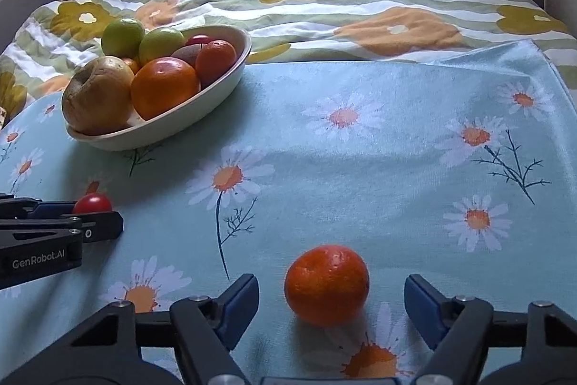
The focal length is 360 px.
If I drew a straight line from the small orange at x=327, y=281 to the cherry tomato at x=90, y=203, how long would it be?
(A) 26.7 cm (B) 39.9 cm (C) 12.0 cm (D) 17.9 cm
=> (D) 17.9 cm
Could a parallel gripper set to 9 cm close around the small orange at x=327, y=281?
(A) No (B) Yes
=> (B) Yes
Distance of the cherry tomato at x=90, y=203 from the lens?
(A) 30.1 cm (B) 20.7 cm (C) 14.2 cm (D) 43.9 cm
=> (B) 20.7 cm
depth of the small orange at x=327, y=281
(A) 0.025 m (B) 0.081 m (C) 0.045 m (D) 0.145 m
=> (D) 0.145 m
